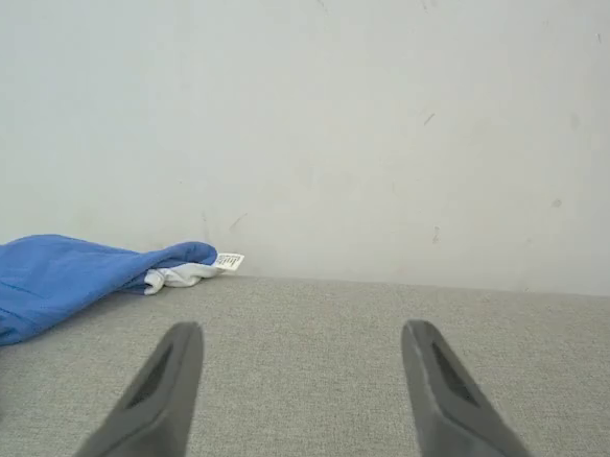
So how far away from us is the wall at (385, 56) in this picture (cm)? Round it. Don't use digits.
fifty-two centimetres

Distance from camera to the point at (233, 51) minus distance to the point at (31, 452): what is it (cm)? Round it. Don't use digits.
twenty-six centimetres

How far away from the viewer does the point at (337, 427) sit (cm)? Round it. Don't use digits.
twenty-eight centimetres

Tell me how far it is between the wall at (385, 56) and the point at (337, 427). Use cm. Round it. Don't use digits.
thirty-seven centimetres

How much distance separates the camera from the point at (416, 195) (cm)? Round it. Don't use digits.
fifty-seven centimetres

